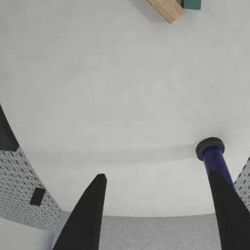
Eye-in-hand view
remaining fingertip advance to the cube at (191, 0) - 26.7 cm
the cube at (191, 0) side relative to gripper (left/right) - right
